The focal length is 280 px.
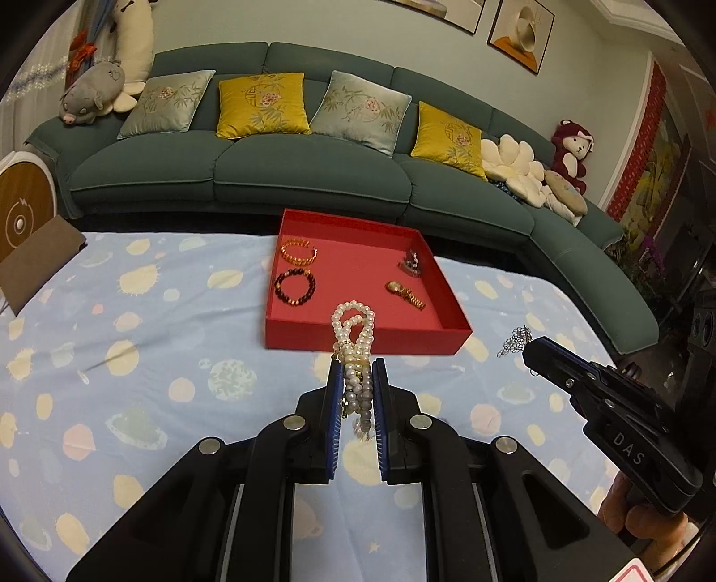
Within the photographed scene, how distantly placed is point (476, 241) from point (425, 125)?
0.657m

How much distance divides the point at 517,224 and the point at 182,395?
134.2cm

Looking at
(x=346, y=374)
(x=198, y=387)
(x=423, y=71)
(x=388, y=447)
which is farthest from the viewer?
(x=423, y=71)

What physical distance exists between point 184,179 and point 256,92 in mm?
571

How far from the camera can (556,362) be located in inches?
5.17

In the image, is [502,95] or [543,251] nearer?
[543,251]

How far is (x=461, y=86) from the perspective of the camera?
128.6 cm

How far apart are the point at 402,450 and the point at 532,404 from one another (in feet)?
1.143

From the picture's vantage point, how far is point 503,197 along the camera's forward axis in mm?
1125

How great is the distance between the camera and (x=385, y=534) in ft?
0.570

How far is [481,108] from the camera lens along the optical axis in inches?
52.13

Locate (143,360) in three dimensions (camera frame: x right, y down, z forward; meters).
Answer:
(-0.232, 0.064, 0.227)

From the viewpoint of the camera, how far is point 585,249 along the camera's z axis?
3.268ft

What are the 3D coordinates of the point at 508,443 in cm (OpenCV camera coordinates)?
(4.3, 4.1, 6.4)

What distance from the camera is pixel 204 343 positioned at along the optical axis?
26.9 cm

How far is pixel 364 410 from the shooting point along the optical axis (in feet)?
0.374

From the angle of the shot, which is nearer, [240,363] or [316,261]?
[240,363]

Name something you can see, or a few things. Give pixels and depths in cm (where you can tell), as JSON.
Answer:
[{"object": "tabletop", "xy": [134, 358], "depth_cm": 22.2}, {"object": "pearl necklace", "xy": [354, 331]}]
